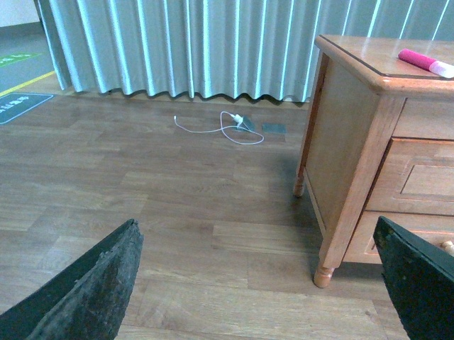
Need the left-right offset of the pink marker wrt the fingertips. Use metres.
The side offset from the fingertips to the pink marker works out to 0.291 m right.
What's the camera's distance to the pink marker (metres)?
From the lens, the pink marker is about 0.390 m away.
